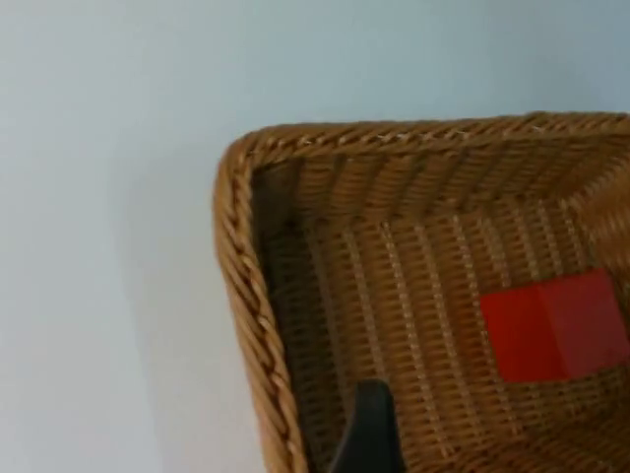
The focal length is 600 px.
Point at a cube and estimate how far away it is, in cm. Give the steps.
Location: (556, 325)
Edge pixels: (545, 282), (568, 379)
Size in pixels = √((568 - 545)² + (379 - 282)²) = 100 px
Real size ≈ 5.0 cm
Depth = focal length × real size / size in pixels = 600 × 5.0 / 100 = 30.0 cm
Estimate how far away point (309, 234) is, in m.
0.32
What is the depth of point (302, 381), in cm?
29.6
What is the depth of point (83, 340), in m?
0.27
